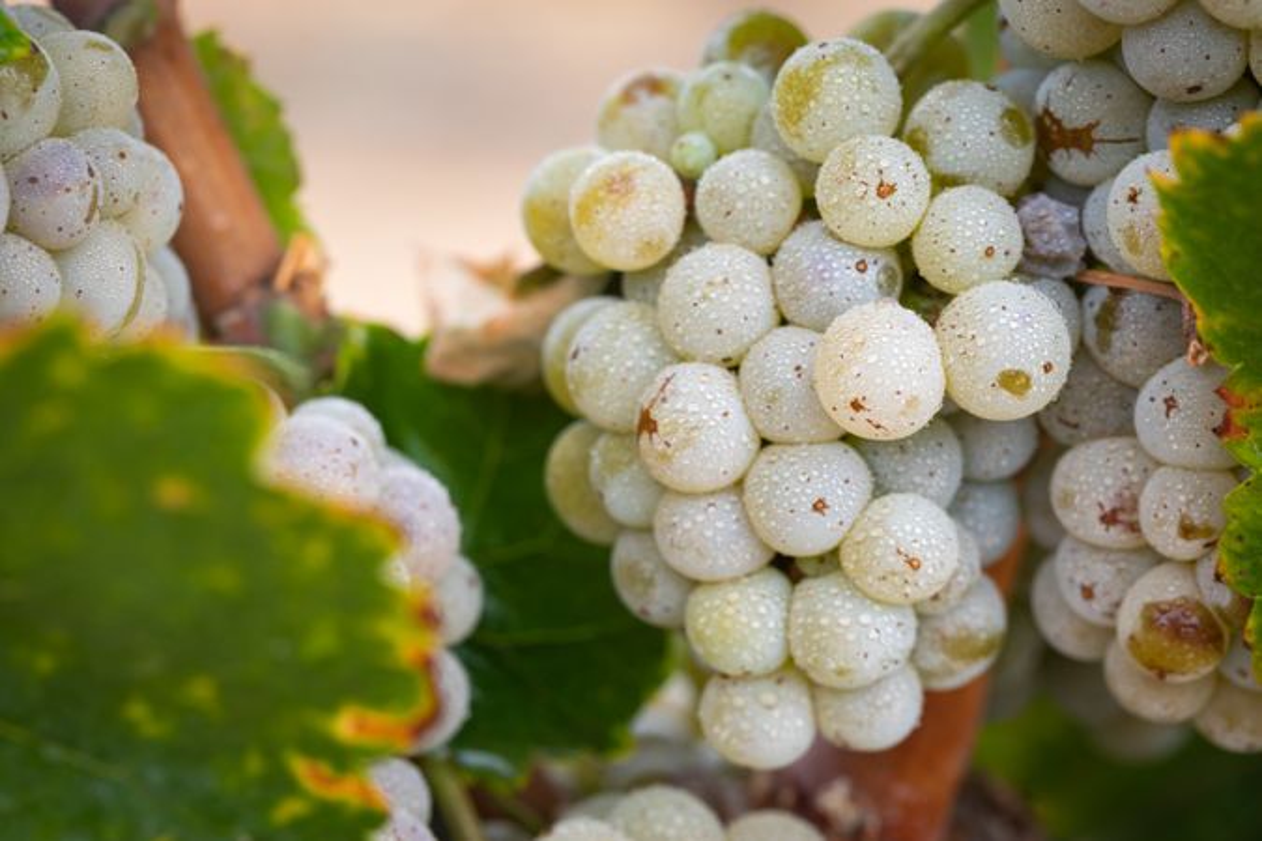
Between the green leaf seen at 522,563 and the white grape seen at 879,370, the distance is 95 mm.
The distance from the camera to the green grape seen at 722,103 is 303 mm.
Of the green leaf seen at 522,563 and point 801,621, the camera is farther from the green leaf seen at 522,563.
Along the camera's viewing axis, the cluster of small grapes seen at 782,399 is 286 mm out.
Between point 487,479 and the white grape seen at 879,370, the nearer to the camera turns out to be the white grape seen at 879,370.
From the viewpoint of this photo, point 774,436 is 289 mm away.
